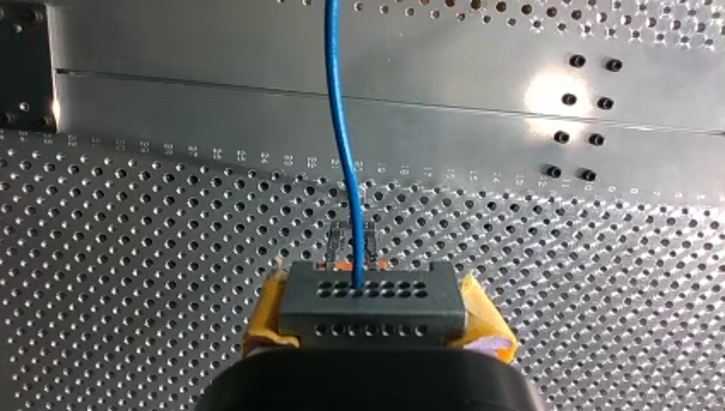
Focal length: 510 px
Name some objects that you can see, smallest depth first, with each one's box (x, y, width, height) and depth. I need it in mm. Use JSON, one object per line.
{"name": "black bolt", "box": [19, 9, 25, 15], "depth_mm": 395}
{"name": "black bolt", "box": [569, 55, 17, 13], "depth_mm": 410}
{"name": "black metal plate", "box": [0, 3, 56, 129], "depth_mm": 413}
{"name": "black bolt", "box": [0, 111, 17, 14], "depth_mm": 416}
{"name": "black bolt", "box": [597, 98, 17, 12], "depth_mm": 421}

